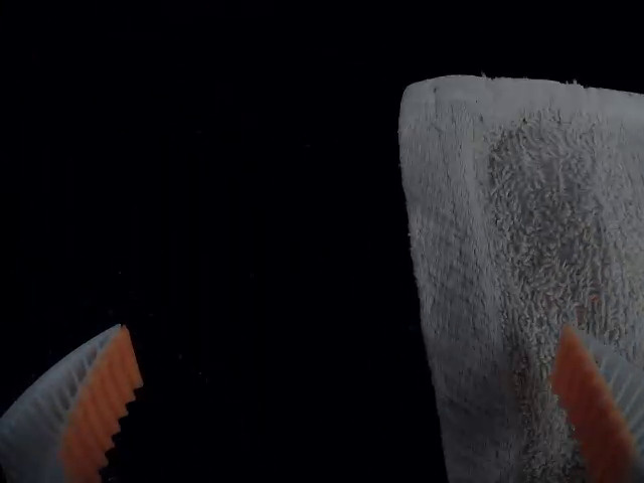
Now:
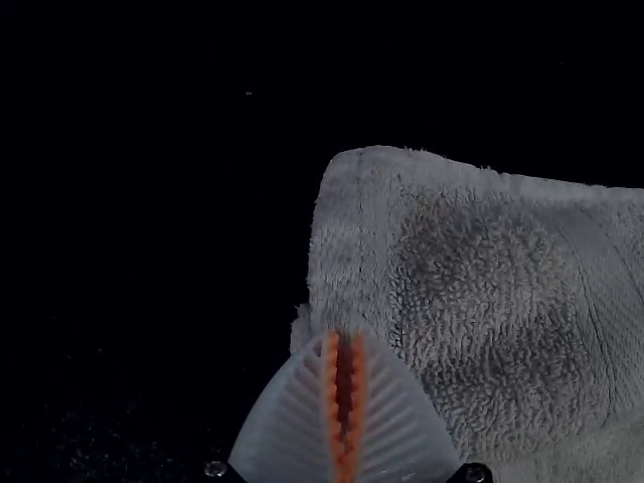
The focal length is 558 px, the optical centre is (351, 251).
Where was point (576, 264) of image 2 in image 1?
out of view
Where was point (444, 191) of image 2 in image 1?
moved
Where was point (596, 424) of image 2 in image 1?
out of view
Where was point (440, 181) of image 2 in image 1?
moved
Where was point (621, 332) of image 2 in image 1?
out of view
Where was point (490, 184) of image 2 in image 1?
moved
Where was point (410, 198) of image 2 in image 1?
moved
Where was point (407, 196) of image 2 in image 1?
moved
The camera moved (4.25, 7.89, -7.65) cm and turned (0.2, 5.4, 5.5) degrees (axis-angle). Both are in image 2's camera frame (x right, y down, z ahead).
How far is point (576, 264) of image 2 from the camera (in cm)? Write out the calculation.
Same point in image 1: out of view, so can't triangulate
Estimated depth ≈ 16.2 cm
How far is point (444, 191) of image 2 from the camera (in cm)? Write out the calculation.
Same point in image 1: it moved, so can't triangulate
Estimated depth ≈ 16.2 cm
